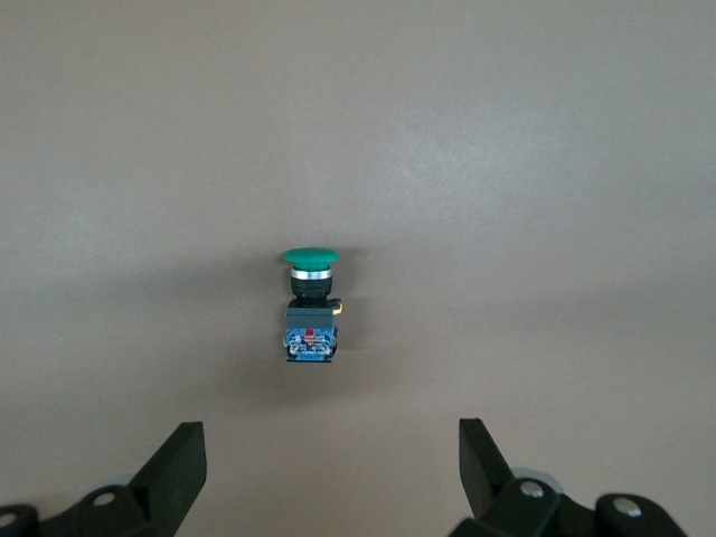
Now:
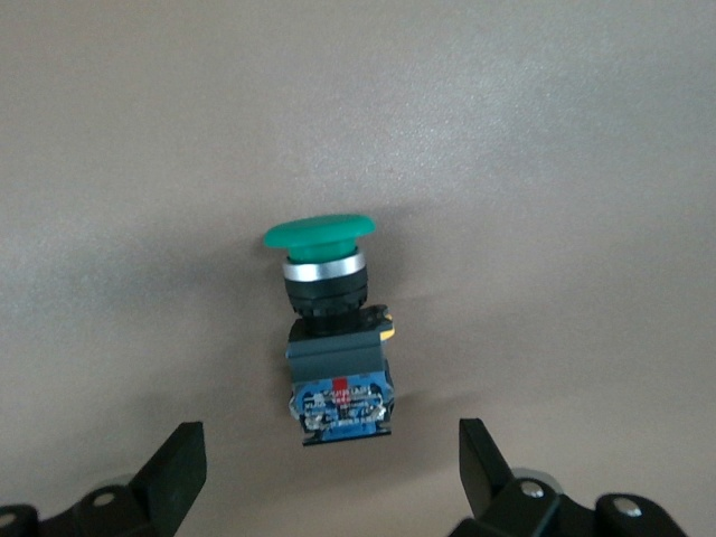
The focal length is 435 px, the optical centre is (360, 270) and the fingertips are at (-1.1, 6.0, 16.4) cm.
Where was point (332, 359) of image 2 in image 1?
[308, 319]
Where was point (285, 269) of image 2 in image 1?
[292, 271]
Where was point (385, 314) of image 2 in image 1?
[338, 302]
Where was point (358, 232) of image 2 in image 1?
[331, 259]
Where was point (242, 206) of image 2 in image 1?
[273, 236]
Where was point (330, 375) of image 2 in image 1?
[306, 327]
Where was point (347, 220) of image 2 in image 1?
[327, 252]
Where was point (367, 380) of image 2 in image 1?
[323, 333]
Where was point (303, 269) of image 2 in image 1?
[300, 273]
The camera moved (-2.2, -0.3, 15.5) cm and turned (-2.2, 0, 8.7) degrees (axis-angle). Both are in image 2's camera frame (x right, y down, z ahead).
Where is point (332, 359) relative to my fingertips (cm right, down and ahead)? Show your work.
Match in image 1: (308, 319)
Lens distortion: small
Without the rotation = (308, 319) rotated by (2.2, 0, -8.7) degrees = (315, 309)
Disparity in y = 309 − 359 = -50 px
Pixels from centre = 309 − 270 = 39 px
Depth = (focal length × move down − pixels from centre × move ahead) / disparity = (435 × (-0.3) − 39 × 15.5) / (-50) = (-130.5 − 604.5) / (-50) = -735 / (-50) = 14.7 cm
Right of the camera = (x − centre x) × depth / focal length = (332 − 360) × 14.7 / 435 = -0.9 cm
Down from the camera = (y − centre y) × depth / focal length = (359 − 270) × 14.7 / 435 = 3.0 cm
Offset = (right, down, depth) − fingertips = (-0.9, 3.0, 14.7) − (-1.1, 6.0, 16.4) = (0.2, -3.0, -1.7) cm
Between the fingers? no
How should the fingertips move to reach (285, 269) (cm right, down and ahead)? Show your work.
Match in image 1: (292, 271)
Lens distortion: small
Without the rotation = (292, 271) rotated by (2.2, 0, -8.7) degrees = (292, 265)
Disparity in x = 292 − 285 = 7 px, too small to triangulate
Depth by eye ≈ 15.1 cm
Right of the camera = (x − centre x) × depth / focal length = (285 − 360) × 15.1 / 435 = -2.6 cm
Down from the camera = (y − centre y) × depth / focal length = (269 − 270) × 15.1 / 435 = 0.0 cm
Offset = (right, down, depth) − fingertips = (-2.6, 0.0, 15.1) − (-1.1, 6.0, 16.4) = (-1.5, -6.0, -1.3) cm
Between the fingers? no
